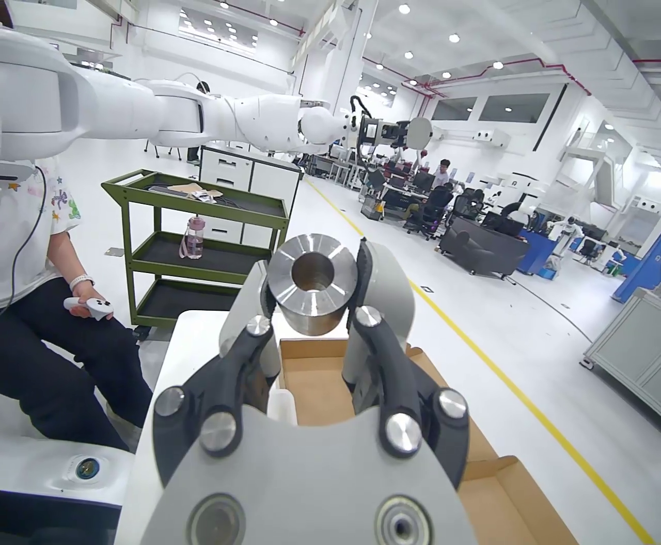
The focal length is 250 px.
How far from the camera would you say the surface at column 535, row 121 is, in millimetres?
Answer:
About 4815 mm.
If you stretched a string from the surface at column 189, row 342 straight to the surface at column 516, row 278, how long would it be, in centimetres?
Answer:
Approximately 436 cm.
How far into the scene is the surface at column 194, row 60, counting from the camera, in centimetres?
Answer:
Around 570 cm.
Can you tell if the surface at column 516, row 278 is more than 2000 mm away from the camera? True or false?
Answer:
True
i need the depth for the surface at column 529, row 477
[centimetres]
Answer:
Depth: 44 cm.
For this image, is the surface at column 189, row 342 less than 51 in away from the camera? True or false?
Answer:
True
